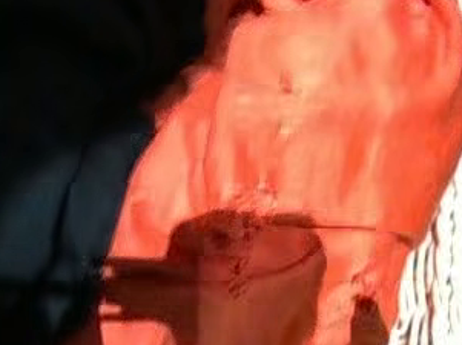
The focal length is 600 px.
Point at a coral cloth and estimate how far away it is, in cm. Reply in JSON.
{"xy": [293, 172], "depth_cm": 17.8}
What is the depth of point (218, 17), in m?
0.212
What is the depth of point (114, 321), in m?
0.204
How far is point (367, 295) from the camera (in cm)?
19.3
